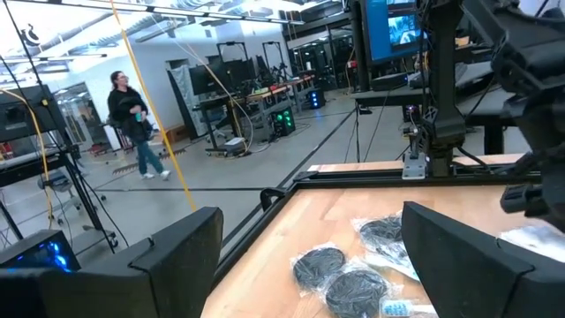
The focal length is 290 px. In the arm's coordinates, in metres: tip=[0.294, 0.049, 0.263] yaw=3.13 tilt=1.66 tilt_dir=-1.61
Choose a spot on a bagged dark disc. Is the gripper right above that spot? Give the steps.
Bagged dark disc: at (322, 261)
Going straight down, the gripper lands: below the image
Gap right in the image ≈ 0.003 m
Gap up in the image ≈ 0.325 m
Image right, in the arm's axes = (cos(yaw), sin(yaw)) = (cos(3.13), sin(3.13)) = (-1.000, 0.012)
Image up, in the arm's axes = (-sin(yaw), cos(yaw)) = (-0.012, -1.000)
Move = gap right × image right + gap up × image up = 0.003 × (-1.000, 0.012) + 0.325 × (-0.012, -1.000) = (-0.007, -0.325) m
Goal = tip + move = (0.294, 0.049) + (-0.007, -0.325) = (0.287, -0.276) m
Distance to move = √((-0.007)² + (-0.325)²) = 0.325 m
Lined up (within 0.02 m)? 0.325 ≥ 0.02, so no
